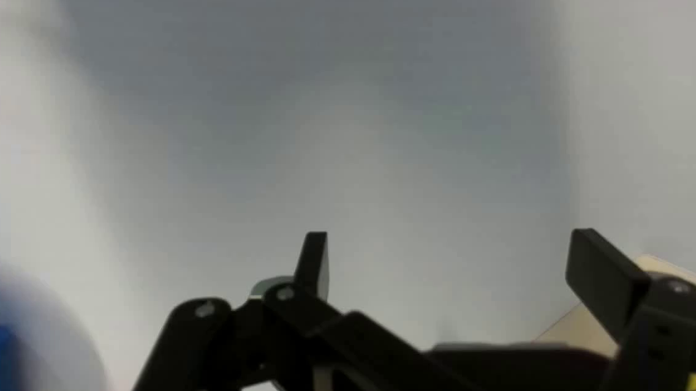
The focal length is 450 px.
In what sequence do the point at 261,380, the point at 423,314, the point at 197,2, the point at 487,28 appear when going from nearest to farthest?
the point at 261,380 < the point at 197,2 < the point at 487,28 < the point at 423,314

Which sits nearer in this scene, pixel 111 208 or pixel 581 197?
pixel 111 208

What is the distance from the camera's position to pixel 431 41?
291 millimetres

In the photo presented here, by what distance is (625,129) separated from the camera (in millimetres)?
338

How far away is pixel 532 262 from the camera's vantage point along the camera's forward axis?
0.353m

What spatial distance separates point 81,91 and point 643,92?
382mm

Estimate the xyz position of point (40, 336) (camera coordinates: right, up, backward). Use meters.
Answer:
(-0.190, -0.088, -0.289)

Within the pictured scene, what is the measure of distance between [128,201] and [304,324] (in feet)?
0.712

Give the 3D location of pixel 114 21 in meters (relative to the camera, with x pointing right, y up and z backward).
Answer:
(-0.129, 0.097, -0.253)

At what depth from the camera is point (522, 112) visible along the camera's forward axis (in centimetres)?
31.7

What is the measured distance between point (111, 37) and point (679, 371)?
0.286 meters

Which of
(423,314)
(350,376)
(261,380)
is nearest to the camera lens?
(350,376)

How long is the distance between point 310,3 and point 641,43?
0.243m

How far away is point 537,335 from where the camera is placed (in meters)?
0.373

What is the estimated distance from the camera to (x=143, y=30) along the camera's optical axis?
25.7 cm

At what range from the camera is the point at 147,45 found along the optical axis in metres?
0.259

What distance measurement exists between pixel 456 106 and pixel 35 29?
0.819ft

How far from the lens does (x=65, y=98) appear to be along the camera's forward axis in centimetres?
25.8

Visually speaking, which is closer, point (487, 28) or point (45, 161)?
point (45, 161)

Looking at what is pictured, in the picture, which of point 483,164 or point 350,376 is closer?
point 350,376

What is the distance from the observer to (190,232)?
29.1 centimetres

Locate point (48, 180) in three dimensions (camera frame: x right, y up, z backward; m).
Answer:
(-0.173, 0.009, -0.267)

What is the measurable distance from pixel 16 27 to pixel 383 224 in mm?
240
